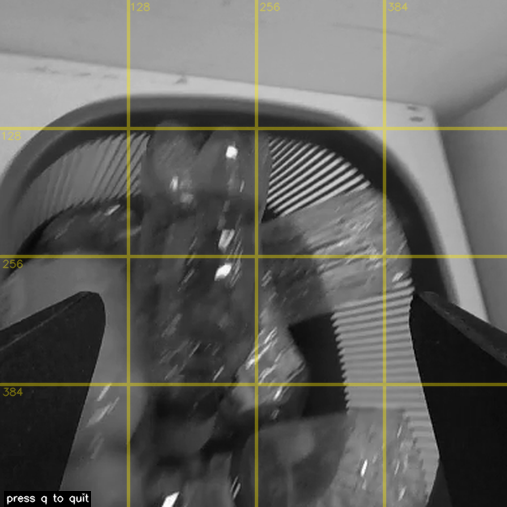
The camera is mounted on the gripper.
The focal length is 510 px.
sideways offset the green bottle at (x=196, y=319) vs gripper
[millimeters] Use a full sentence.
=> The off-center distance of the green bottle at (x=196, y=319) from the gripper centerline is 27 mm left.
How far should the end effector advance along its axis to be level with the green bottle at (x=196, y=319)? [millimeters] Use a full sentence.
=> Looking down the gripper's axis, the fingertips are behind the green bottle at (x=196, y=319) by 30 mm.
